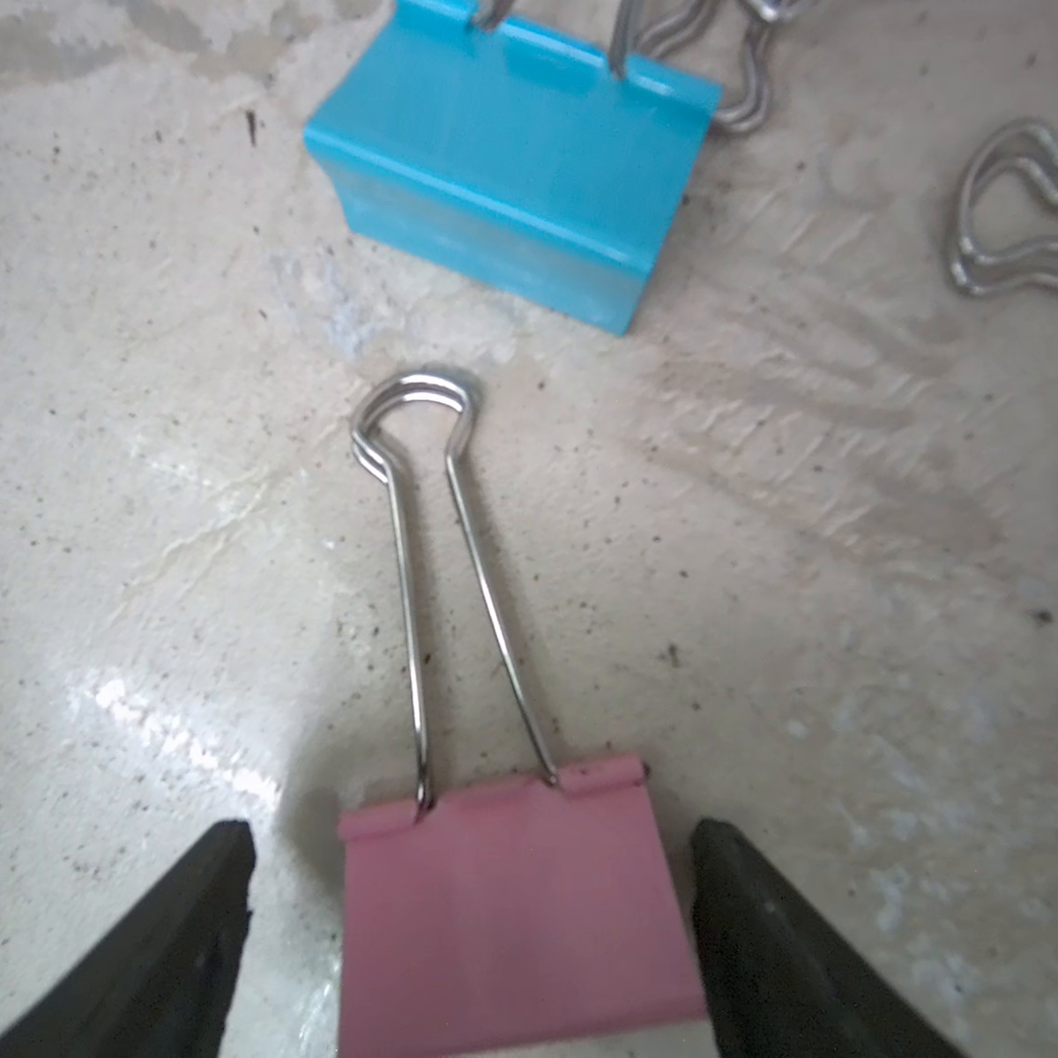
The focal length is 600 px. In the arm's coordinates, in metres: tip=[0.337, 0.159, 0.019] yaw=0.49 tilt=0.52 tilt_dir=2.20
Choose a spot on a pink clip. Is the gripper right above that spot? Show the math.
Pink clip: at (512, 912)
Where the gripper would land: (473, 863)
Gap right in the image ≈ 0.007 m
Gap up in the image ≈ -0.002 m
Image right, in the arm's axes = (cos(yaw), sin(yaw)) = (cos(0.49), sin(0.49)) = (0.882, 0.471)
Image up, in the arm's axes = (-sin(yaw), cos(yaw)) = (-0.471, 0.882)
Move = gap right * image right + gap up * image up = 0.007 * (0.882, 0.471) + (-0.002) * (-0.471, 0.882) = (0.007, 0.002) m
New position = tip + move = (0.337, 0.159) + (0.007, 0.002) = (0.344, 0.161) m
Distance to move = sqrt(0.007^2 + 0.002^2) = 0.007 m
Lined up (within 0.02 m)? 0.007 < 0.02, so yes
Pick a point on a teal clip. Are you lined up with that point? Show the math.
Teal clip: at (507, 160)
Where the gripper would land: (473, 863)
Gap right in the image ≈ 0.005 m
Gap up in the image ≈ 0.097 m
Image right, in the arm's axes = (cos(yaw), sin(yaw)) = (cos(0.49), sin(0.49)) = (0.882, 0.471)
Image up, in the arm's axes = (-sin(yaw), cos(yaw)) = (-0.471, 0.882)
Move = gap right * image right + gap up * image up = 0.005 * (0.882, 0.471) + 0.097 * (-0.471, 0.882) = (-0.041, 0.088) m
New position = tip + move = (0.337, 0.159) + (-0.041, 0.088) = (0.296, 0.247) m
Distance to move = sqrt((-0.041)^2 + 0.088^2) = 0.097 m
Lined up (within 0.02 m)? 0.097 >= 0.02, so no
